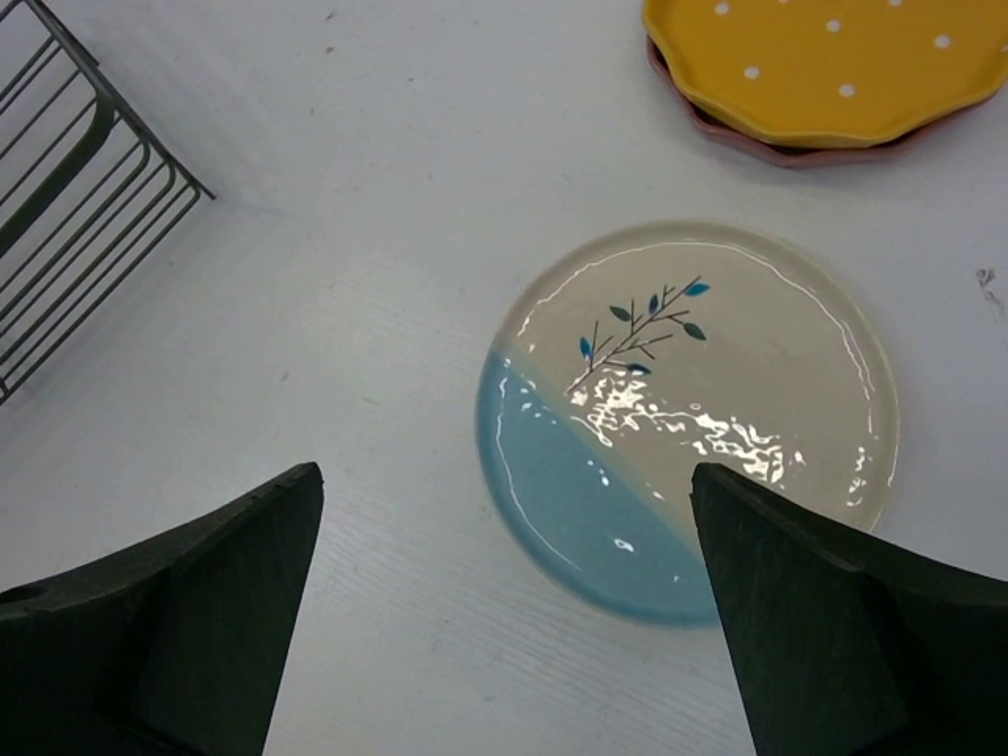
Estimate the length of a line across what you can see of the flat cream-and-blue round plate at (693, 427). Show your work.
Real span ≈ 21.0 cm
Opposite edges: (504, 519), (857, 308)
Span in pixels = √((857 - 504)² + (519 - 308)²) = 411 px
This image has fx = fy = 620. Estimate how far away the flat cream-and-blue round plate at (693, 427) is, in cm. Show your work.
Depth = focal length · real span / span in pixels = 620 · 21.0 / 411 = 31.7 cm
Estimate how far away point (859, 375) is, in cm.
31.3
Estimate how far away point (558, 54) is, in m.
0.388
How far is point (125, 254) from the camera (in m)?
0.433
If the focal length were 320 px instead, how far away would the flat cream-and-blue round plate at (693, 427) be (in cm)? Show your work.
Depth = focal length · real span / span in pixels = 320 · 21.0 / 411 = 16.4 cm
